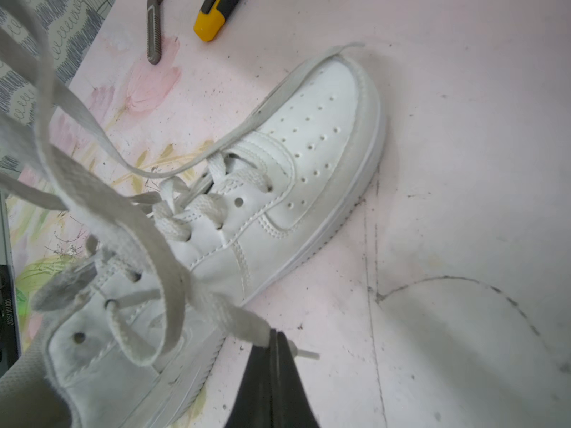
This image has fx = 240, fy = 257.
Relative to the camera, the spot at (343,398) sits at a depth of 14cm.
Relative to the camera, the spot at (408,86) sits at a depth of 16cm.
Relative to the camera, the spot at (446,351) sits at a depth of 13cm.
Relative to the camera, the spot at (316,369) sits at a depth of 15cm.
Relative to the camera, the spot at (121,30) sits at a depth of 37cm.
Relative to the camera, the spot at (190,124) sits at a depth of 24cm.
